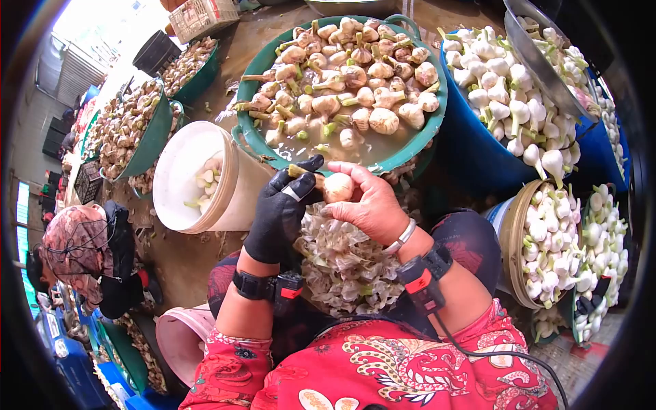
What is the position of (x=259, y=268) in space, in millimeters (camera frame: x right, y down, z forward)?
(-90, 95, 261)

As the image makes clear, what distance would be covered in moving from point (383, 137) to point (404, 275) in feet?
1.035

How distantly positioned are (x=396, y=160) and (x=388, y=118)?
0.305ft

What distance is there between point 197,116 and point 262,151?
910 mm

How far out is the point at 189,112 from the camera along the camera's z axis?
97.1 centimetres

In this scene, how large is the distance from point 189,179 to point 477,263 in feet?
2.720

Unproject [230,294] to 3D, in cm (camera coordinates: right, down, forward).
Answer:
(-13.9, 14.0, 25.6)

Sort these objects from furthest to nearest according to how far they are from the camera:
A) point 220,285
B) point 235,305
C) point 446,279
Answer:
point 220,285, point 235,305, point 446,279

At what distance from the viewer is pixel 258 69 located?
50.5cm

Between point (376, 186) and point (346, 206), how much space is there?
0.045m

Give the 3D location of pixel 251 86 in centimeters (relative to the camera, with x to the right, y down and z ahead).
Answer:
(-21.1, -31.3, 50.6)

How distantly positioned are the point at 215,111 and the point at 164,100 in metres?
0.322

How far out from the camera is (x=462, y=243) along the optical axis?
0.254 m

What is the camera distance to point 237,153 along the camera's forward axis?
487mm

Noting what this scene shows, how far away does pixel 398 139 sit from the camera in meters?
0.428

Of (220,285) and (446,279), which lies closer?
(446,279)

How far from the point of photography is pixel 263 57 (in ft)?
1.649

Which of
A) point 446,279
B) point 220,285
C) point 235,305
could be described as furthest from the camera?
point 220,285

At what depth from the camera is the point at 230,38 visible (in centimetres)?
113.4

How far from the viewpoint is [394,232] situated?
0.236 metres

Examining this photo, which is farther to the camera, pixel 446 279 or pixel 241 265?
pixel 241 265

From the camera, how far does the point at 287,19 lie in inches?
41.02
